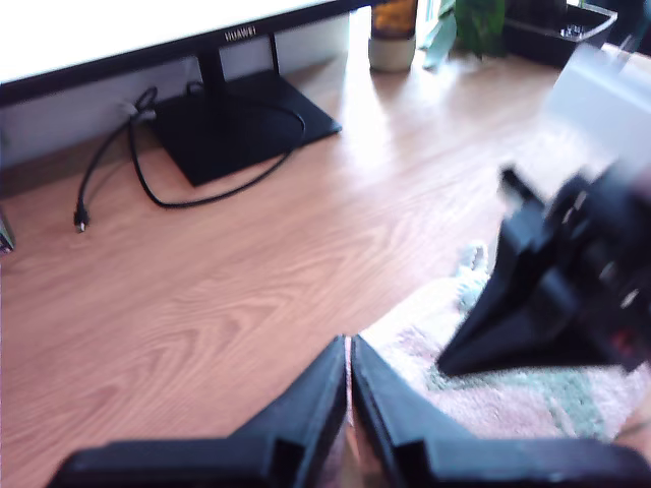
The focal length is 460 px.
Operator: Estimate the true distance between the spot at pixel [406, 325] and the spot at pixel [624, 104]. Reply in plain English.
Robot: The segment joining the spot at pixel [406, 325] and the spot at pixel [624, 104] has a length of 0.199m.
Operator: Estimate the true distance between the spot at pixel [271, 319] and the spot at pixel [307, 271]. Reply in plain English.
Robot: The segment joining the spot at pixel [271, 319] and the spot at pixel [307, 271] has a length of 0.053m.
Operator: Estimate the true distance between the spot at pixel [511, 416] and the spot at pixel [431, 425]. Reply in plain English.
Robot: The segment joining the spot at pixel [511, 416] and the spot at pixel [431, 425] has a length of 0.213m.
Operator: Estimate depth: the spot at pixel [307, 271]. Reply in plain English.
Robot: The estimated depth of the spot at pixel [307, 271] from the camera is 0.375m.
